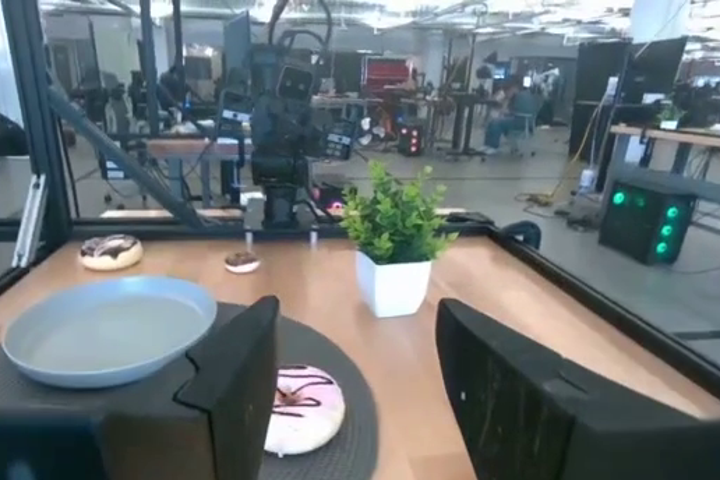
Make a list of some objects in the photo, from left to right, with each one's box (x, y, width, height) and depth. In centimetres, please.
- gray round plate: [3, 276, 215, 113], 44.8 cm
- white donut with chocolate: [80, 234, 64, 37], 62.1 cm
- white donut with chocolate: [225, 251, 35, 22], 63.8 cm
- pink frosted donut: [265, 366, 81, 90], 32.0 cm
- potted green plant: [342, 160, 114, 157], 48.2 cm
- black computer tower: [396, 121, 28, 35], 390.8 cm
- black computer tower: [599, 181, 97, 84], 324.4 cm
- potted green plant: [657, 102, 27, 28], 326.5 cm

